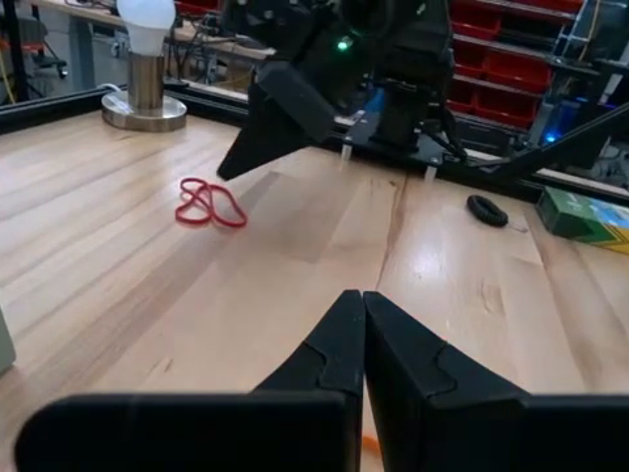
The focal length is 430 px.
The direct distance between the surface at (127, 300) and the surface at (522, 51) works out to one hundred fifty-five inches.
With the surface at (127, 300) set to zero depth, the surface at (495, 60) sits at one hundred twenty-eight inches.
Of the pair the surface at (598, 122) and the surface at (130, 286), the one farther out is the surface at (598, 122).
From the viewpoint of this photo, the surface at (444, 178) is twenty-one inches away.
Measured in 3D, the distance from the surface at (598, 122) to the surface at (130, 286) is nineteen inches.
